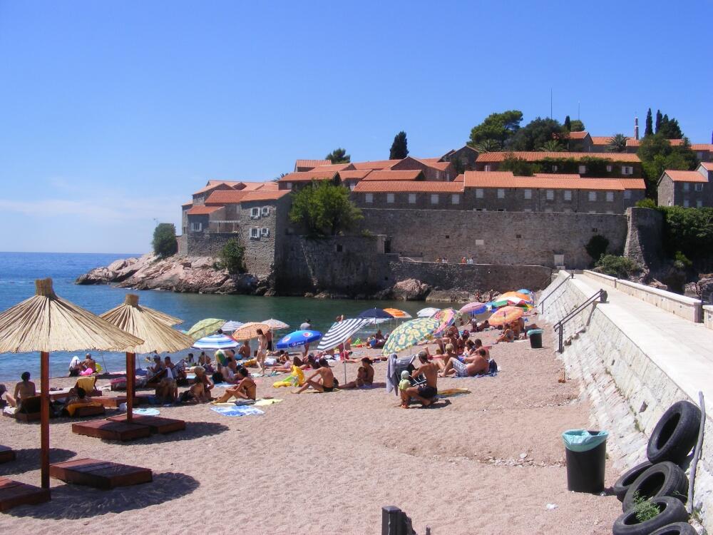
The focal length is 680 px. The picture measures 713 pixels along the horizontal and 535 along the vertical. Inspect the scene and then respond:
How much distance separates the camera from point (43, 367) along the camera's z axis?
7750 mm

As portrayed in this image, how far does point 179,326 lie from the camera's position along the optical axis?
35.2 metres

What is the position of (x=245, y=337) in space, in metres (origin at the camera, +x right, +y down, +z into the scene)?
(-3.56, 2.23, 21.97)

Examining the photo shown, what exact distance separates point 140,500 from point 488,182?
173 ft

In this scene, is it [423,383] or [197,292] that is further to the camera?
[197,292]

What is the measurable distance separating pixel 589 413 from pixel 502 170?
187 feet

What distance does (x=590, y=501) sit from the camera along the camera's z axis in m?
6.58

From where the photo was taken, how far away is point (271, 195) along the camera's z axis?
190ft

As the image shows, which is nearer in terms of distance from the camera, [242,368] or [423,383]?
[423,383]

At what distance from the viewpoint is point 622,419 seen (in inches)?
323

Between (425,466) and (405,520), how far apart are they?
3063mm

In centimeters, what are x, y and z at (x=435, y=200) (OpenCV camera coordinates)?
(673, -564, 5791)

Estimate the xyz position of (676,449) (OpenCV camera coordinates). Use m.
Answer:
(2.65, 1.51, 5.68)

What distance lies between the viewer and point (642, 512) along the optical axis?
5398mm

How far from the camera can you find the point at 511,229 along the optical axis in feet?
180

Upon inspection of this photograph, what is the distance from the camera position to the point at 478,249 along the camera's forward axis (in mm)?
55344

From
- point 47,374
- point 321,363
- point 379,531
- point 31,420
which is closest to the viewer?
point 379,531

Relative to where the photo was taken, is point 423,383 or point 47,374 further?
point 423,383

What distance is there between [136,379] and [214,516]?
412 inches

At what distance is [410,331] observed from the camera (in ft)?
48.4

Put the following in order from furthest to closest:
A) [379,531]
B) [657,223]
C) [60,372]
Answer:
[657,223] → [60,372] → [379,531]

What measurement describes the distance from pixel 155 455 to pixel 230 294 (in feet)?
159

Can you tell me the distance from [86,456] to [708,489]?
7796 mm
